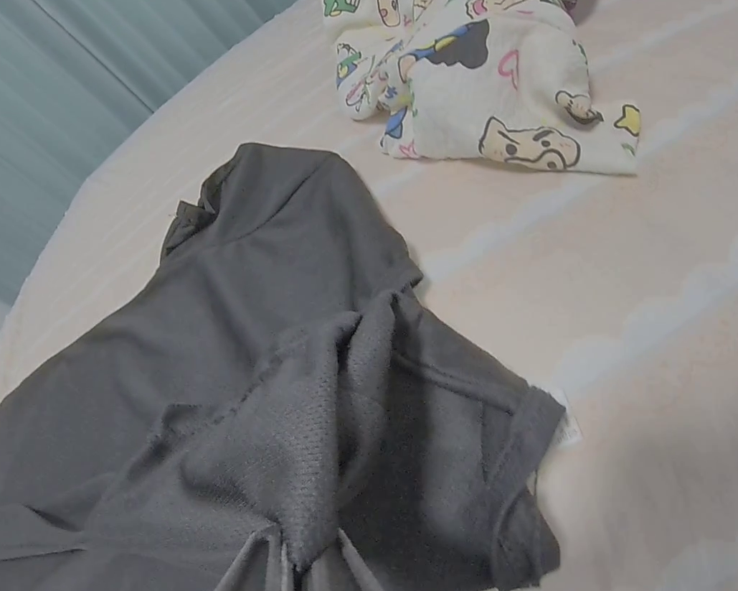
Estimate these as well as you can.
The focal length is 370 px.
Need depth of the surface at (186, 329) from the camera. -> From the viewpoint of this photo, the surface at (186, 329) is 23.2 centimetres away.
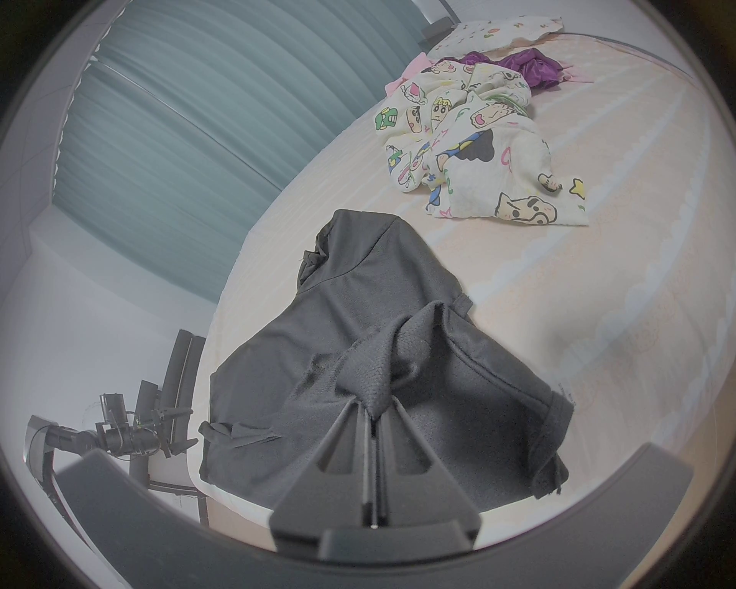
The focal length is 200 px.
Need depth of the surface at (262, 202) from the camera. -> From the viewpoint of this photo, the surface at (262, 202) is 146.4 centimetres away.
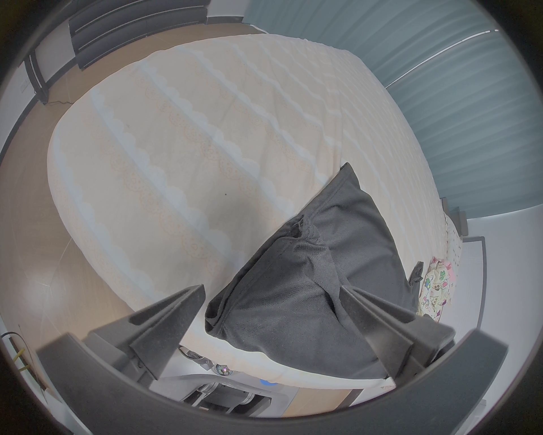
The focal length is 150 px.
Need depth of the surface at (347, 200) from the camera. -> From the viewpoint of this photo, the surface at (347, 200) is 19.7 centimetres away.
